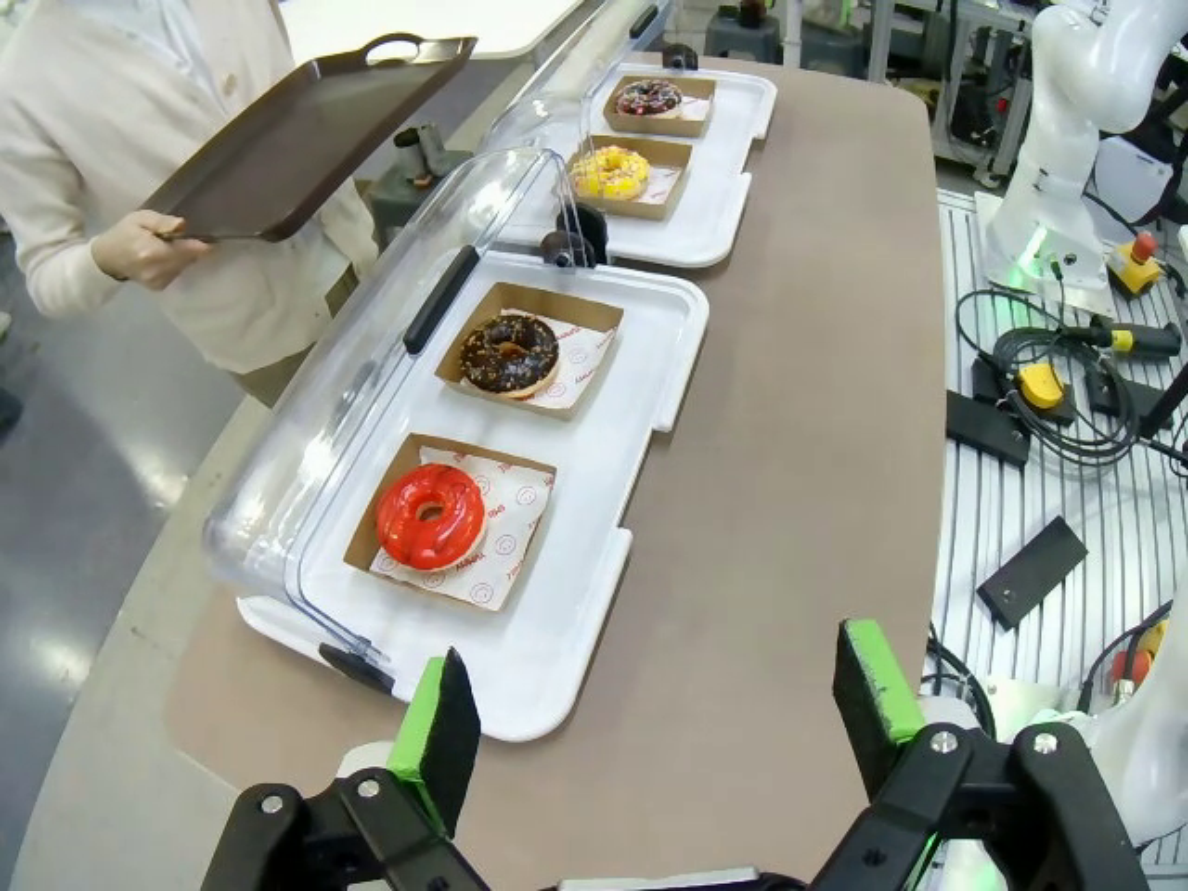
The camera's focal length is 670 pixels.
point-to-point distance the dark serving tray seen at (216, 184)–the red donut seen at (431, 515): 15.6 inches
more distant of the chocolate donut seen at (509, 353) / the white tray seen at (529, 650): The chocolate donut
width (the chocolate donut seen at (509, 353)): 3.6 inches
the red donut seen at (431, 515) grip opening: 3.5 inches
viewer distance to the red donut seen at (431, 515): 21.0 inches
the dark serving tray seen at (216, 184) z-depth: 21.7 inches
